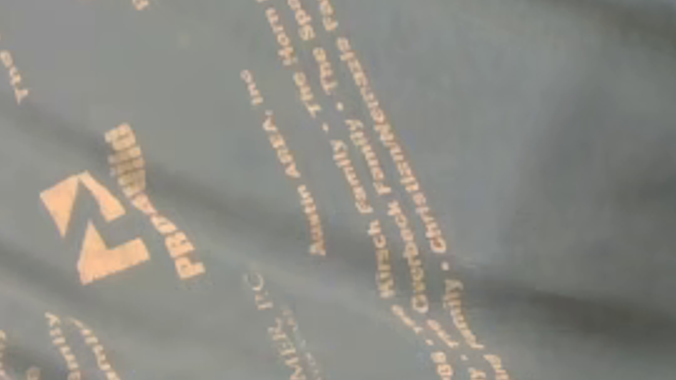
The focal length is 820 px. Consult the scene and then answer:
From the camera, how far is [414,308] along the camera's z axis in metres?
0.220

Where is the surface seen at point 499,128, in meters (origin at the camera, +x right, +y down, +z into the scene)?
(0.038, -0.014, 0.189)

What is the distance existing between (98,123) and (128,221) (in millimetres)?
34

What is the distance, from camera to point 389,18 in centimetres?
19.8

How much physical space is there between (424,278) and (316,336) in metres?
0.046

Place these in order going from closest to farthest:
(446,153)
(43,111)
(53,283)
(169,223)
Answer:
(446,153) < (169,223) < (43,111) < (53,283)

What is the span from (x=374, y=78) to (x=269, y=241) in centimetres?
6.5

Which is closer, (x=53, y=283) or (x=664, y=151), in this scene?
(x=664, y=151)

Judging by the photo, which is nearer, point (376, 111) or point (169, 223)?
point (376, 111)

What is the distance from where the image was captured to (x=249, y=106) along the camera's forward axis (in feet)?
0.766

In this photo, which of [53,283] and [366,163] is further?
[53,283]

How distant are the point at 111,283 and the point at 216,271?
5.4 centimetres

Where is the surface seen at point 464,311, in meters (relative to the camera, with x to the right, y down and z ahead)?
(0.033, 0.032, 0.210)

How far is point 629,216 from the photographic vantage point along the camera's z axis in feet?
0.575

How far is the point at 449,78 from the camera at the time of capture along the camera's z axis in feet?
0.632

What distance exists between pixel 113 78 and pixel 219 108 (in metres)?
0.044

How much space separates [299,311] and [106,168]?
0.084 metres

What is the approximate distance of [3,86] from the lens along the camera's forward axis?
29.9 centimetres

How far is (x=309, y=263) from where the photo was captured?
23.8cm

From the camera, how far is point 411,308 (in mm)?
220

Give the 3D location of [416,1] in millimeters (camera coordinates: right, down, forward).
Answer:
(19, -45, 192)

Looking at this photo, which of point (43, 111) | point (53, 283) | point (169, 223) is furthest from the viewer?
point (53, 283)

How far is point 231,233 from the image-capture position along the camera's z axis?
253 millimetres
